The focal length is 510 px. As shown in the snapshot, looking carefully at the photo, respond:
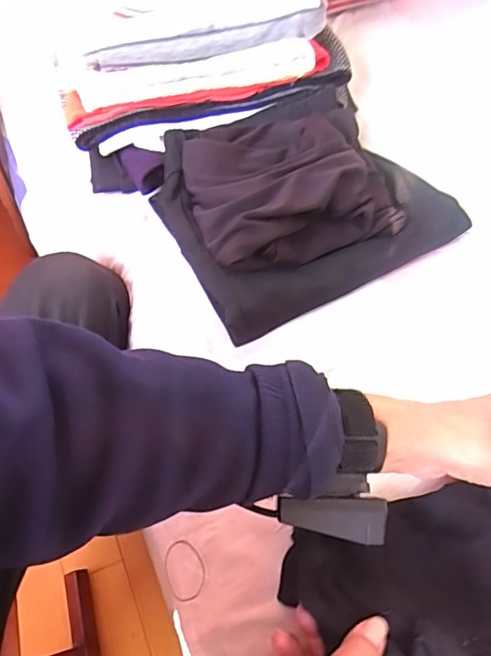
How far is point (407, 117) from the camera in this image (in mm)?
656

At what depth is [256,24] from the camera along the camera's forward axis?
0.51 m

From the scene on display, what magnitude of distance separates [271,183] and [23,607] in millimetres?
624

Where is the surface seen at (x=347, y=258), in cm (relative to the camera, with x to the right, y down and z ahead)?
(9.6, -6.5, 47.6)

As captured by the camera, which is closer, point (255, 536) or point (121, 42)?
point (255, 536)

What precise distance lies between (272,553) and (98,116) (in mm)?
446

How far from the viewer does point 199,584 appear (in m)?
0.40

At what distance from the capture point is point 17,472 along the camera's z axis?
0.22 metres

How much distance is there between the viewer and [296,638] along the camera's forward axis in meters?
0.34

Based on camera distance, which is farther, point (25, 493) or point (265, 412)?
point (265, 412)

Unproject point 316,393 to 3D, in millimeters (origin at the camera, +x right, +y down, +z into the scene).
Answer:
(41, 39, 299)

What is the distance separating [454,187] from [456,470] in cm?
45.0

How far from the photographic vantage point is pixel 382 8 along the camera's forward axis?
2.347ft

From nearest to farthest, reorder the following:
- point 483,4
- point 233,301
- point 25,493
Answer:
point 25,493
point 233,301
point 483,4

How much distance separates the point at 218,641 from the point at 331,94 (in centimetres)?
54.0

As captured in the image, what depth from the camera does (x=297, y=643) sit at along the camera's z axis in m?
0.34

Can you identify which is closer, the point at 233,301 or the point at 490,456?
the point at 490,456

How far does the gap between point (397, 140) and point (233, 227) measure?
1.033 feet

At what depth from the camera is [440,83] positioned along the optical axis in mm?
693

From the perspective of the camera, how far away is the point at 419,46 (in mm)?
699

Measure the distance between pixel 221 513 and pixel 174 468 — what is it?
158 mm

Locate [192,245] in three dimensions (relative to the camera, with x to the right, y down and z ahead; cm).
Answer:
(-4.8, -7.5, 46.3)

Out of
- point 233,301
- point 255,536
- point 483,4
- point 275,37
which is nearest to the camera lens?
point 255,536
